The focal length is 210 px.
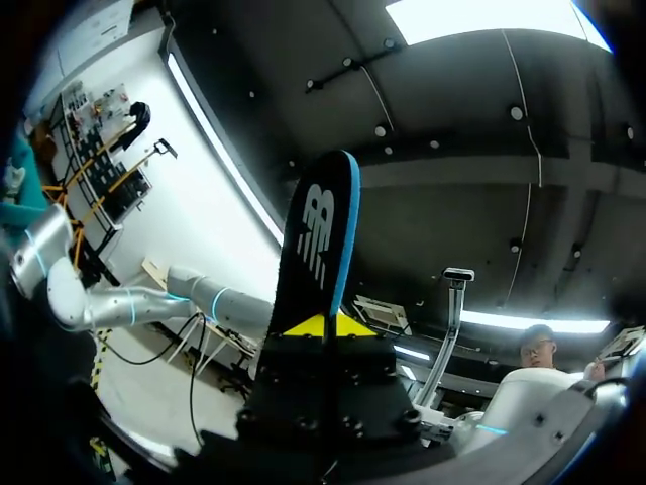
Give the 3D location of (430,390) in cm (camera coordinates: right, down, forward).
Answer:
(34.0, 50.2, 50.7)

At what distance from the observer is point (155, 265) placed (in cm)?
215.9

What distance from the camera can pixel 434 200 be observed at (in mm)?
2165

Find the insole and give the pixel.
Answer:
(321, 236)

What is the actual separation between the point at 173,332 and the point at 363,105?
3.924 m

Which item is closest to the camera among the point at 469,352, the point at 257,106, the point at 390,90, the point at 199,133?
the point at 390,90

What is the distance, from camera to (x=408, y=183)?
203.1 centimetres

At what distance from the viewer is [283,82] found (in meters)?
2.188

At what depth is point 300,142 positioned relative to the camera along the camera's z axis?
9.316ft

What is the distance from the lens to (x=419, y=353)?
3510 mm

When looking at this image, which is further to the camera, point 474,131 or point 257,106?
point 257,106

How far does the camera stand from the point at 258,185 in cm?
298.0

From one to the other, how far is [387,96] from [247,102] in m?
2.139

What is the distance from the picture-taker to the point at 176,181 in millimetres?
2306

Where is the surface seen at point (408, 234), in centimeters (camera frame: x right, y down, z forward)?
(109.6, -4.6, 274.2)

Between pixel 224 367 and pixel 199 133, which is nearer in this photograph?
pixel 199 133

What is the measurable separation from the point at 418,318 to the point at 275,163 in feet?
12.684

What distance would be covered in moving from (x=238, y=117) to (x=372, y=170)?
2.132 meters
